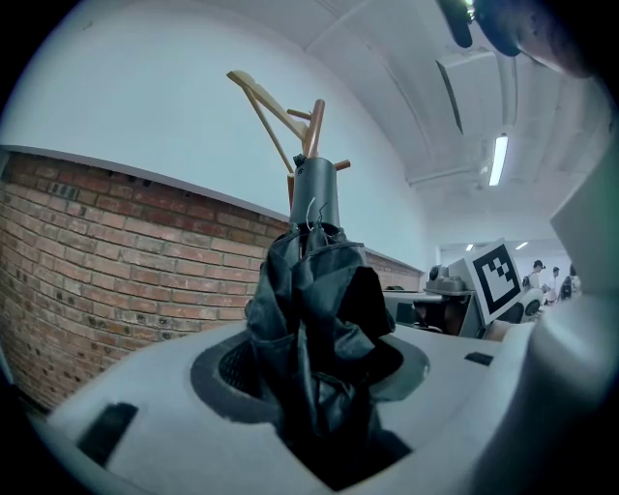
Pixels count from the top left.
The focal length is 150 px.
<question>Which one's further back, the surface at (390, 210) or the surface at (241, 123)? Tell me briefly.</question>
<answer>The surface at (390, 210), I'd say.</answer>
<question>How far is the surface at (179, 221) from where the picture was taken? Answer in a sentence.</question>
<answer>Its depth is about 45.0 cm.</answer>
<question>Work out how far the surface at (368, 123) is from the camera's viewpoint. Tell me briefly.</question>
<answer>125.5 cm or so.</answer>
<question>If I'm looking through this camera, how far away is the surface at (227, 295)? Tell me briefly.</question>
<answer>Around 56.0 cm.</answer>
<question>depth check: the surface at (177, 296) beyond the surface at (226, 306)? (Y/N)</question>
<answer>N.</answer>
